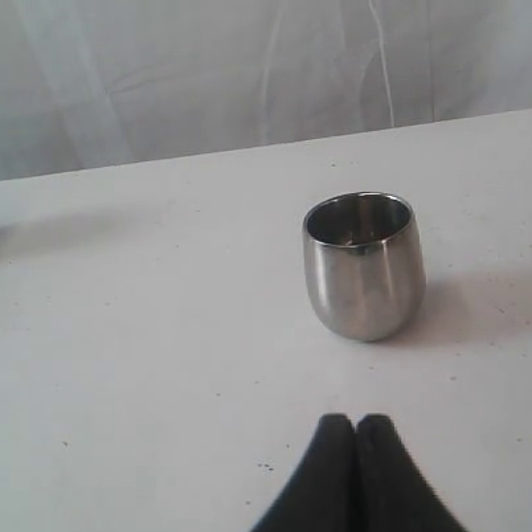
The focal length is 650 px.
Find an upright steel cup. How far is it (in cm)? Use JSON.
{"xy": [364, 265], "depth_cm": 36.1}
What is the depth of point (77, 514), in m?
0.314
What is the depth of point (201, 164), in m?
0.697
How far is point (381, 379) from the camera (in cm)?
37.0
